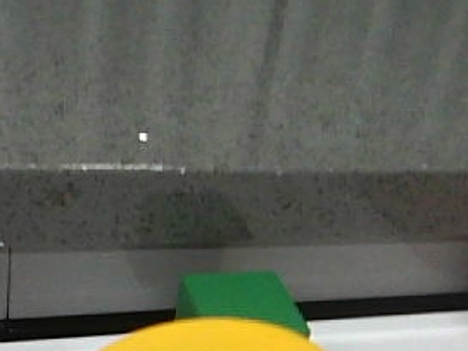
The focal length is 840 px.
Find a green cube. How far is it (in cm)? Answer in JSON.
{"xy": [256, 296], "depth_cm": 39.2}
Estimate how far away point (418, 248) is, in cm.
46.0
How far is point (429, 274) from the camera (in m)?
0.48
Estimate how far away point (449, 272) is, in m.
0.48
